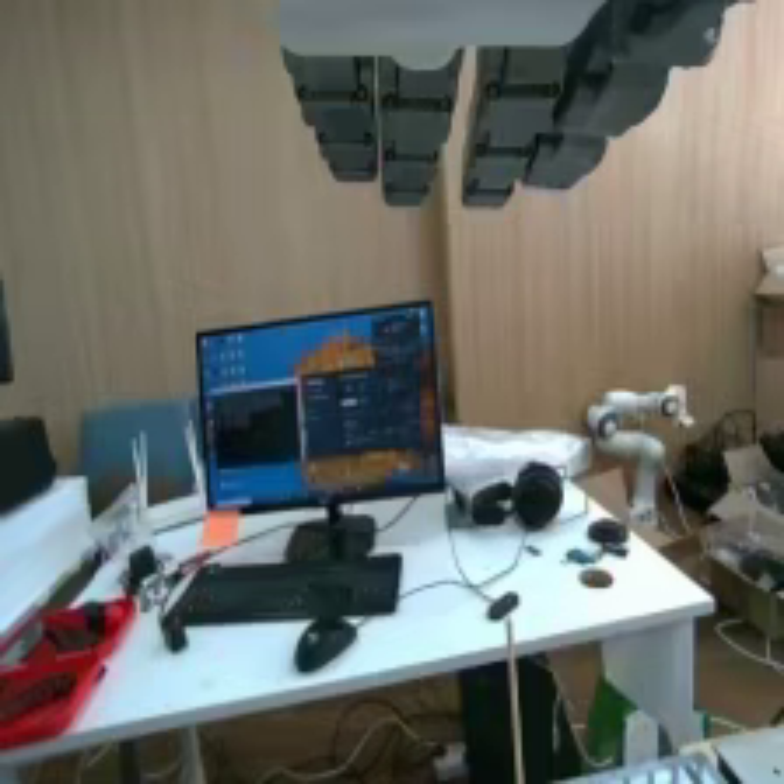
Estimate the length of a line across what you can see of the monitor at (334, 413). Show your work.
Actual span ≈ 53.0 cm
Opposite edges: (205, 423), (439, 406)
Apparent span = √((439 - 205)² + (423 - 406)²) = 235 px
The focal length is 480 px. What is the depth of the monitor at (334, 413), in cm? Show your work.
Distance = focal length × actual span / apparent span = 480 × 53.0 / 235 = 108.3 cm
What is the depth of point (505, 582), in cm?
89.0
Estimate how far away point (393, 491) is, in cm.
107.2
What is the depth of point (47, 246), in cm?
260.1
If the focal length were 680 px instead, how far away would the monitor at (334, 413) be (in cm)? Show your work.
Distance = focal length × actual span / apparent span = 680 × 53.0 / 235 = 153.4 cm
